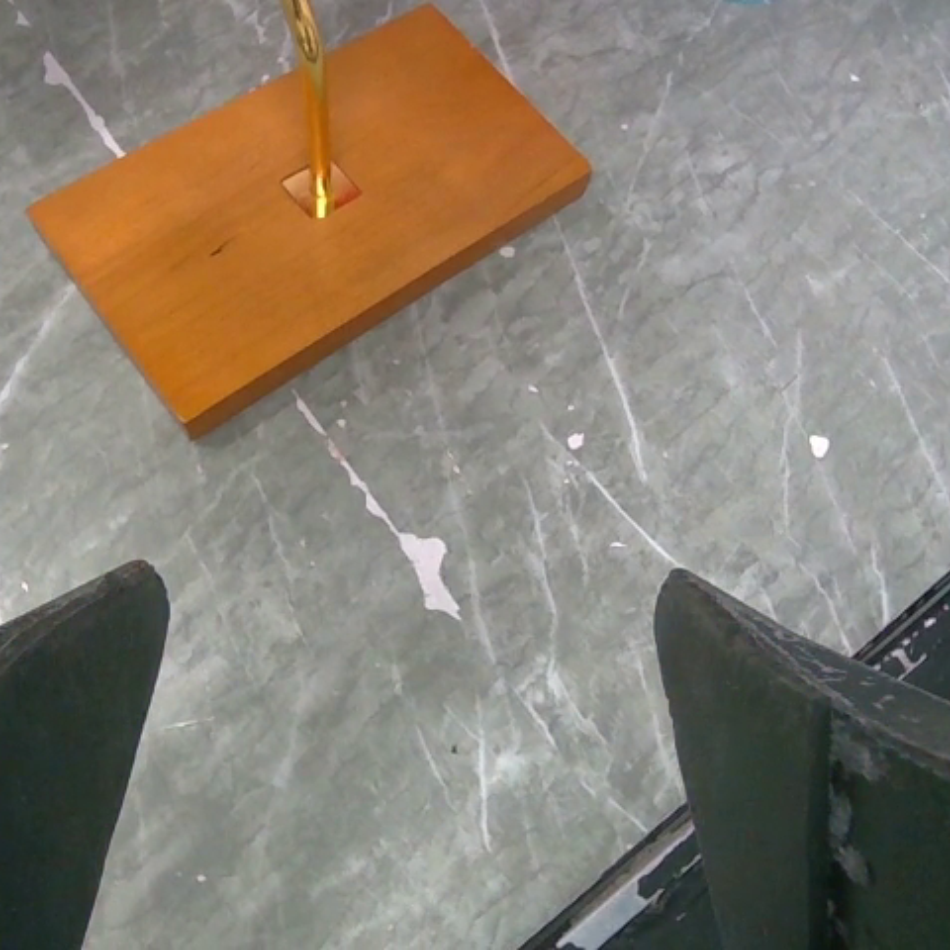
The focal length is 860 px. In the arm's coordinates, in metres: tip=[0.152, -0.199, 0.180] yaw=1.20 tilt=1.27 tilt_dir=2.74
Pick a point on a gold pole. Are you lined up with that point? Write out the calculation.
Gold pole: at (313, 80)
Where the gripper would land if lowered vertically: (371, 706)
Offset right in the picture ≈ -0.034 m
Offset up in the picture ≈ 0.210 m
Picture right, in the arm's axes = (cos(yaw), sin(yaw)) = (cos(1.20), sin(1.20)) = (0.362, 0.932)
Picture up, in the arm's axes = (-sin(yaw), cos(yaw)) = (-0.932, 0.362)
Move = offset right × picture right + offset up × picture up = -0.034 × (0.362, 0.932) + 0.210 × (-0.932, 0.362) = (-0.208, 0.044) m
Goal = tip + move = (0.152, -0.199) + (-0.208, 0.044) = (-0.056, -0.155) m
Distance to move = √((-0.208)² + 0.044²) = 0.213 m
Lined up (within 0.02 m)? 0.213 ≥ 0.02, so no
